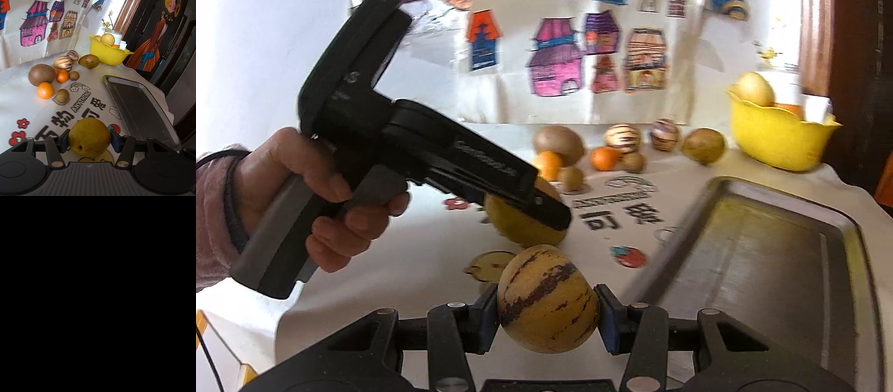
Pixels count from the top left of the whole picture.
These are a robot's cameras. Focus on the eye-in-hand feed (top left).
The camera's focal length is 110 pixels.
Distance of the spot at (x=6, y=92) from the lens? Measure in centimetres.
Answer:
17.3 centimetres.
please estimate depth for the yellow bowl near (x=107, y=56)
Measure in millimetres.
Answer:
447 millimetres.
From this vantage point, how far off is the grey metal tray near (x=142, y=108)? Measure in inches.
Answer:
13.0 inches.
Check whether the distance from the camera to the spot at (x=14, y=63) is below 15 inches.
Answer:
Yes.
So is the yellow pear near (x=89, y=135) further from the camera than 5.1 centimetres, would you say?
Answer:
Yes.
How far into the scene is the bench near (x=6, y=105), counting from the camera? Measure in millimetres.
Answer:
153 millimetres.
